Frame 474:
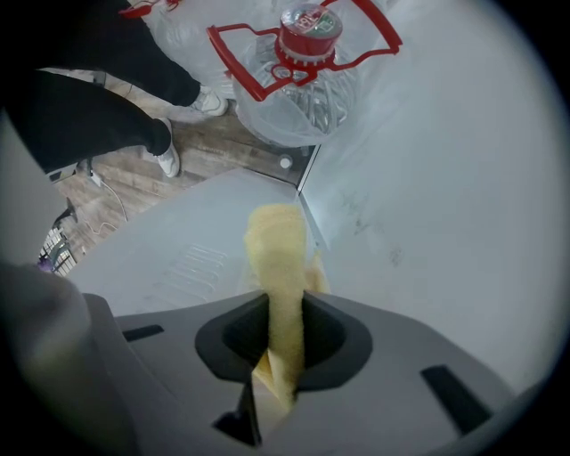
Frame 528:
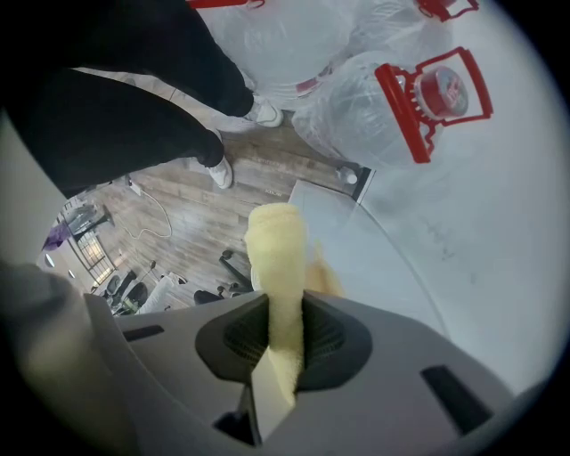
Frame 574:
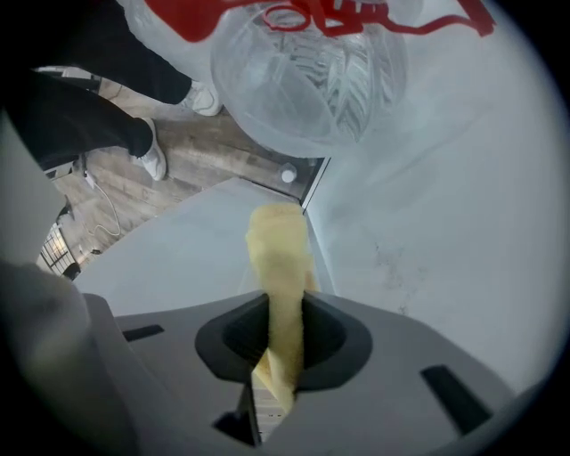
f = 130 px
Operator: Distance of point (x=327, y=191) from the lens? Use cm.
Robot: 32.9
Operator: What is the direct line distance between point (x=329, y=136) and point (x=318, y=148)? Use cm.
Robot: 2.8
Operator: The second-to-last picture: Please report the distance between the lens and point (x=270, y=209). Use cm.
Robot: 11.4
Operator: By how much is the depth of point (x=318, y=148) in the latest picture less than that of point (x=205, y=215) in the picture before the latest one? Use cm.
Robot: 64.6
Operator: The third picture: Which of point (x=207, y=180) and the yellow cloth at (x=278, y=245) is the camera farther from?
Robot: point (x=207, y=180)
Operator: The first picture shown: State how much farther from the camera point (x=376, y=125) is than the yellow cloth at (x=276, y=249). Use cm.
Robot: 5.9
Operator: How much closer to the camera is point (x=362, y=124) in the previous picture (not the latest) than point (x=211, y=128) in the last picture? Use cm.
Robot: 22.9
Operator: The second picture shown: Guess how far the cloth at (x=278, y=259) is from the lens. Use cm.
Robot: 10.4
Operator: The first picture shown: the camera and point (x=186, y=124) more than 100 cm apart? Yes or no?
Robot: no
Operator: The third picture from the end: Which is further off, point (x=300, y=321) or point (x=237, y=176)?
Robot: point (x=237, y=176)
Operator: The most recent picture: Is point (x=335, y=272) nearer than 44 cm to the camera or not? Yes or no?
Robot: yes
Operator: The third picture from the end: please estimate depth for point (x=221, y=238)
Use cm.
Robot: 15.8
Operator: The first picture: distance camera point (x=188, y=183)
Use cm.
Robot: 58.6
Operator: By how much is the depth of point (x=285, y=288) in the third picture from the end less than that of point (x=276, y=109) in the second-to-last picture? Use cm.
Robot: 32.9
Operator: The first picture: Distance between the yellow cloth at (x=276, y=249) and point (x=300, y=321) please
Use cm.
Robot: 6.2
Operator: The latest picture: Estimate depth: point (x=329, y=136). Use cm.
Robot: 11.1
